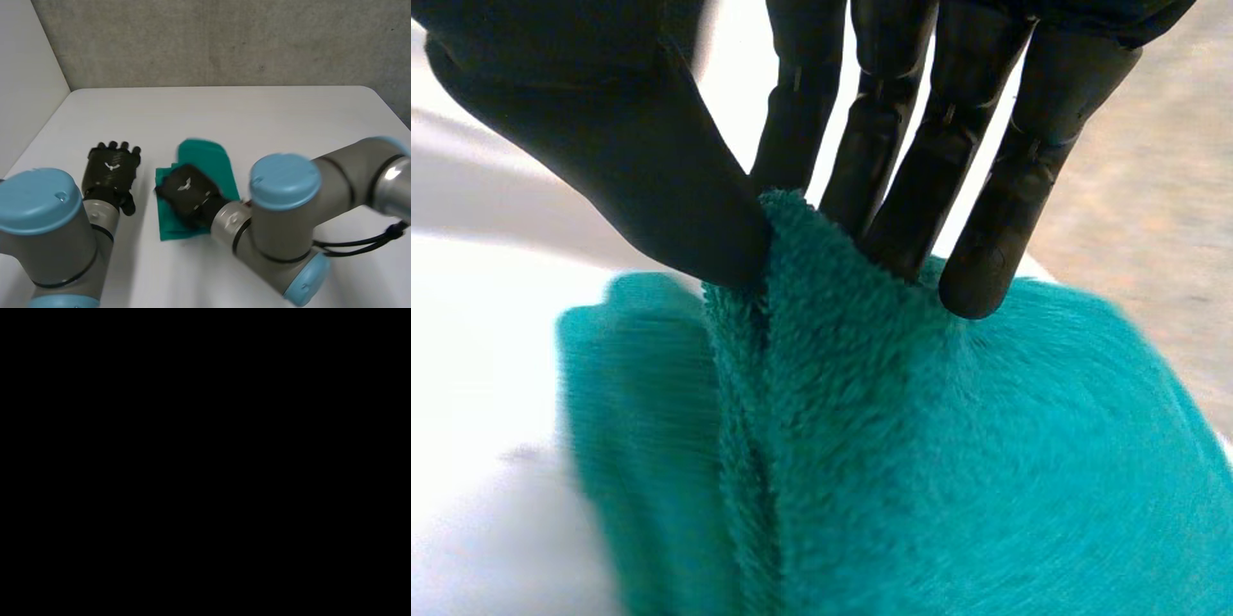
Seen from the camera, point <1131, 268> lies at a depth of 25.6 inches.
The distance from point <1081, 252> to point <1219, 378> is 9.0 inches.
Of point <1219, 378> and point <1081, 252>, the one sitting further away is point <1081, 252>.
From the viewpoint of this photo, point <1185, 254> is 23.8 inches away.
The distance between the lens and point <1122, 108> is 27.3 inches.
